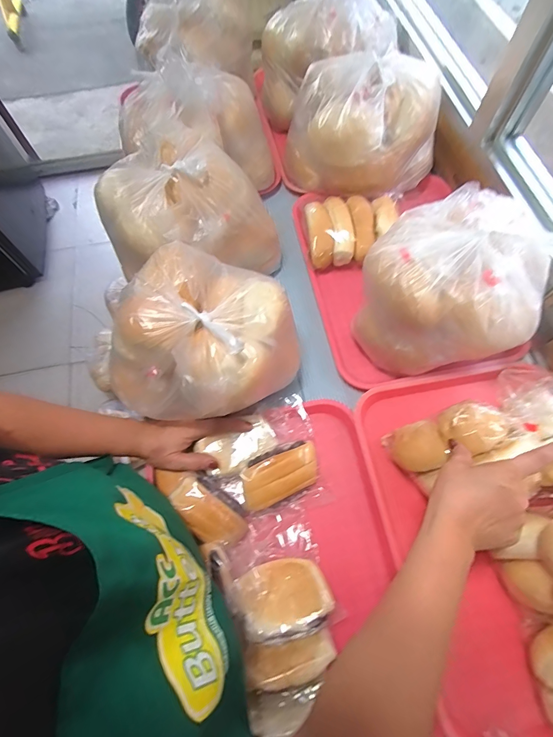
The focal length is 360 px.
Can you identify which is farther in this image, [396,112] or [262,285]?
[396,112]

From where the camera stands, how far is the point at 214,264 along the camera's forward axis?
0.45m

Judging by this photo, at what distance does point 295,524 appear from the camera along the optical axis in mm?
475

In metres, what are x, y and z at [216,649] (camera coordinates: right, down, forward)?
(-0.044, 0.206, 0.264)

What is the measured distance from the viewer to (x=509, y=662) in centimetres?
40.6

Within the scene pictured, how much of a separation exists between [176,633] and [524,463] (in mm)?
339

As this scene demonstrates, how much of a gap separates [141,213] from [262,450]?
357 millimetres

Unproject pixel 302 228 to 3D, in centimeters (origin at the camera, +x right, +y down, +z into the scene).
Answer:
(4.7, -25.7, 65.8)

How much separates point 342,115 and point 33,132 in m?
2.29

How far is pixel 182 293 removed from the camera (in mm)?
419

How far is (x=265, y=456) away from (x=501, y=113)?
0.65m

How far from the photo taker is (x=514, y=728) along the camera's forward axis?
1.248 ft

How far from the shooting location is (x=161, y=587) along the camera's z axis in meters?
0.23

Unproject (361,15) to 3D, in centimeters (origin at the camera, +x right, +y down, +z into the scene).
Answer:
(14.9, -61.6, 62.6)

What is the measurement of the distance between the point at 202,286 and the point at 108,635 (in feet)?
1.08

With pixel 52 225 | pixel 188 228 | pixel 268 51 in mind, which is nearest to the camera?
pixel 188 228

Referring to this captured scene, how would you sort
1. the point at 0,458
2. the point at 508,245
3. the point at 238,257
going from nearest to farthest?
1. the point at 0,458
2. the point at 508,245
3. the point at 238,257

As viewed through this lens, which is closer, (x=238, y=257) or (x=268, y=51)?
(x=238, y=257)

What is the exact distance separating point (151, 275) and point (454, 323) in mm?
373

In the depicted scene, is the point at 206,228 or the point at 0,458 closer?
the point at 0,458

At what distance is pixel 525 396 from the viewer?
0.39 metres

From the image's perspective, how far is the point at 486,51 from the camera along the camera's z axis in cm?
78.4

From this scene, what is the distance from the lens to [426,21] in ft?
2.47
